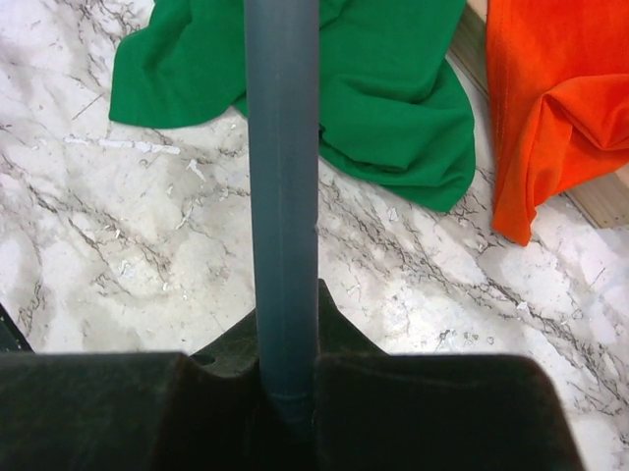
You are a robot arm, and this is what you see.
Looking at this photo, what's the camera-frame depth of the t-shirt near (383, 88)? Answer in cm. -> 26.1 cm
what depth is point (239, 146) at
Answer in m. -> 0.304 m
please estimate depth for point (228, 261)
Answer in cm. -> 29.4 cm
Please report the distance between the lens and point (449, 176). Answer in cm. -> 27.6 cm
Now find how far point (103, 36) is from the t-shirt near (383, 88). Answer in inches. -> 9.2 in
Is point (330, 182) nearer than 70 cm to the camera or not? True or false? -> true
